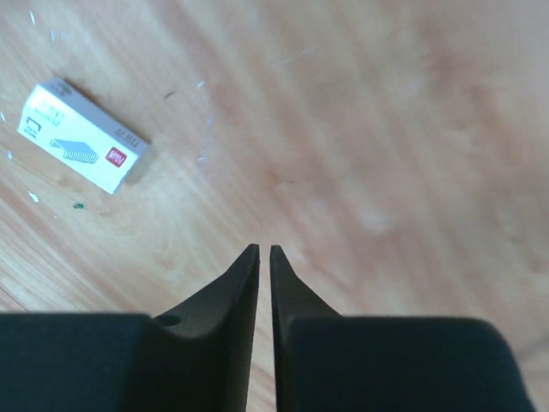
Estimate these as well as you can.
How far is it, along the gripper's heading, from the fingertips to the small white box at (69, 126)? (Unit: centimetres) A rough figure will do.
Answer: I'd say 6 centimetres.
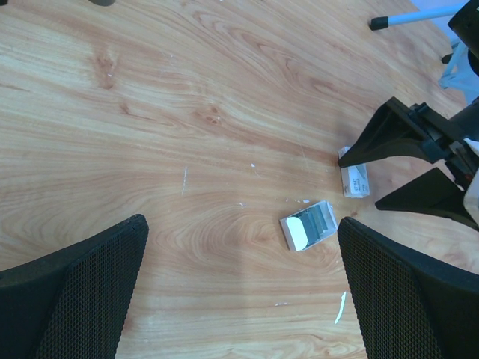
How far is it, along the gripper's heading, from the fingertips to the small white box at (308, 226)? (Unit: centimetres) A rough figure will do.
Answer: I'd say 8 centimetres.
